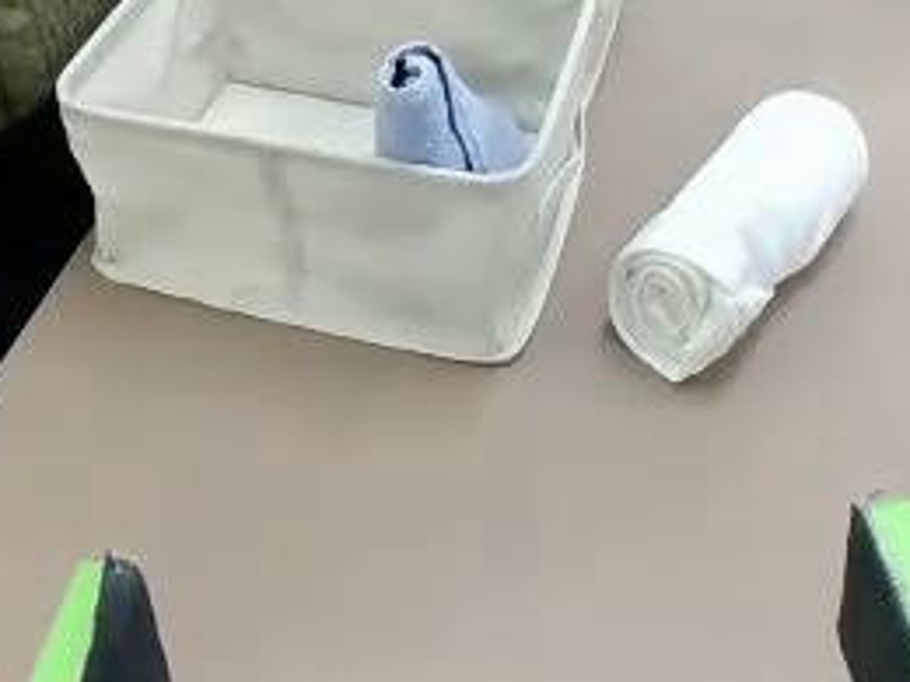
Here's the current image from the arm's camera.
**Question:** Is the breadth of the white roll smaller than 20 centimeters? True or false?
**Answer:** true

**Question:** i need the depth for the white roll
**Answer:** roughly 71.0 centimeters

